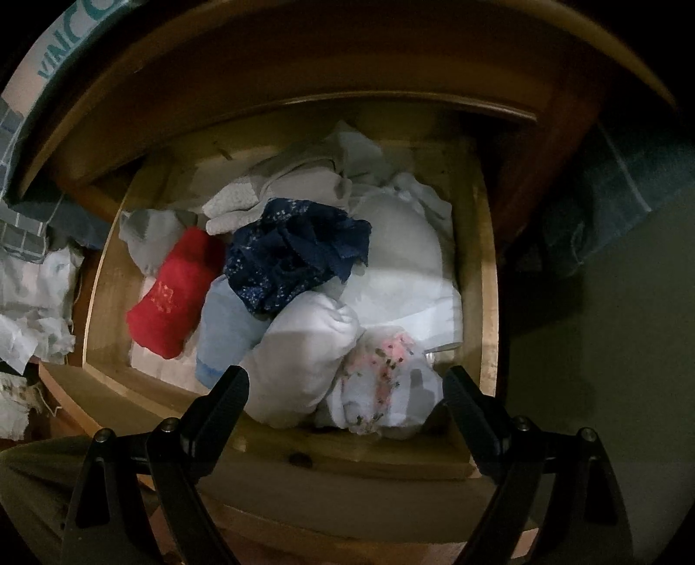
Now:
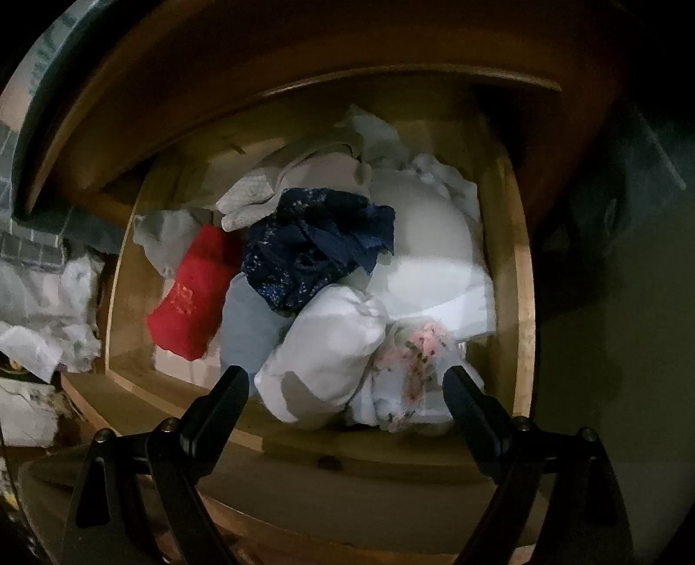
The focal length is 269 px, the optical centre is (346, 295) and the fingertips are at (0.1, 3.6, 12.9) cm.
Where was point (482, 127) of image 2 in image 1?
[462, 150]
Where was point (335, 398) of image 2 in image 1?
[307, 399]
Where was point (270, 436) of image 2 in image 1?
[244, 433]
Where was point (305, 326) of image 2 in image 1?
[281, 329]
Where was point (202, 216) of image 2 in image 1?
[186, 218]
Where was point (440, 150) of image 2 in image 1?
[420, 170]
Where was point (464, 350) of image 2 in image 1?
[432, 360]
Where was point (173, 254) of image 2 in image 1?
[156, 253]
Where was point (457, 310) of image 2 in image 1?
[426, 320]
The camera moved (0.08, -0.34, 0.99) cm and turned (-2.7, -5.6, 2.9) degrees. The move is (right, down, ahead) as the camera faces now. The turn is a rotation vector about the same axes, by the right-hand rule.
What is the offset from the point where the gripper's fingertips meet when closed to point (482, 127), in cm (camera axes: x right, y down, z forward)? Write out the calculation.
Same point in image 1: (462, 150)
Lens distortion: too large to triangulate
Depth by eye: about 14.7 cm
Right of the camera: about 9.8 cm
Down from the camera: about -12.1 cm
Offset = (right, down, depth) - fingertips = (9.8, -12.1, 14.7) - (0.1, 3.6, 12.9) = (9.7, -15.7, 1.8) cm
If I closed now, would that point be between the fingertips? no
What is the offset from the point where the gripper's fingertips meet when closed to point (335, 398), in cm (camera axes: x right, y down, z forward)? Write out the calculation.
Same point in image 1: (307, 399)
Lens distortion: too large to triangulate
Depth by eye: about 15.4 cm
Right of the camera: about -0.7 cm
Down from the camera: about 6.2 cm
Offset = (right, down, depth) - fingertips = (-0.7, 6.2, 15.4) - (0.1, 3.6, 12.9) = (-0.8, 2.6, 2.5) cm
If I closed now, would that point be between the fingertips? no
